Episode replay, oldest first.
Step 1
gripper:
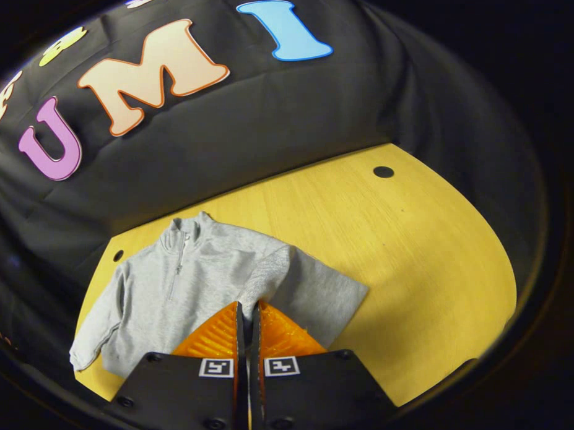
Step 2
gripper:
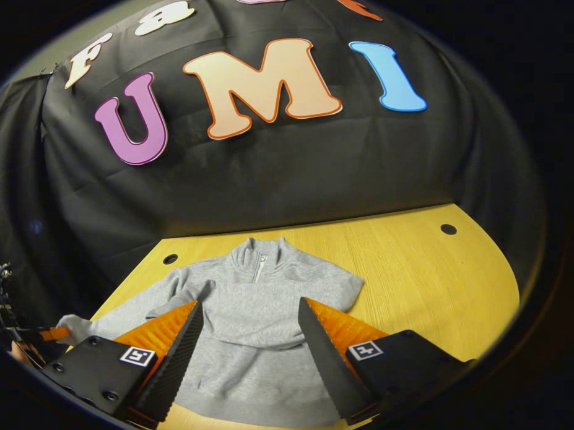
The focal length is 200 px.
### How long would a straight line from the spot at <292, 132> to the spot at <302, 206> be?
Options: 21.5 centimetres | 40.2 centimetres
21.5 centimetres

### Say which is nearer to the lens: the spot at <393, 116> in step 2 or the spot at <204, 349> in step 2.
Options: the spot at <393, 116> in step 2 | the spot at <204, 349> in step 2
the spot at <204, 349> in step 2

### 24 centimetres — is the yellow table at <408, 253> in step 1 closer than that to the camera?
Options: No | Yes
No

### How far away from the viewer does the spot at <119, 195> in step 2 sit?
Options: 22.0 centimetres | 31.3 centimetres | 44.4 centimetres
44.4 centimetres

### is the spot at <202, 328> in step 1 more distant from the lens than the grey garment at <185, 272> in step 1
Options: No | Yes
No

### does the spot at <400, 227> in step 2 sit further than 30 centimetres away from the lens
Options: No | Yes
Yes

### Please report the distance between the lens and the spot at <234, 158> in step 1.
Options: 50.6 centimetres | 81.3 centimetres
50.6 centimetres

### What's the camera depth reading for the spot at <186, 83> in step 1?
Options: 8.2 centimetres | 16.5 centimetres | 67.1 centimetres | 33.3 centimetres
33.3 centimetres

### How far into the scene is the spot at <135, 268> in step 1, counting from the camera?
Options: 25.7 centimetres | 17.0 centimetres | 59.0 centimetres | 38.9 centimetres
38.9 centimetres

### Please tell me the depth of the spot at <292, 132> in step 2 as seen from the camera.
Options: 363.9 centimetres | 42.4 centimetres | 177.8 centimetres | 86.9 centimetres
42.4 centimetres

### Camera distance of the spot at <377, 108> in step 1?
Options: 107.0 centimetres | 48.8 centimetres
48.8 centimetres

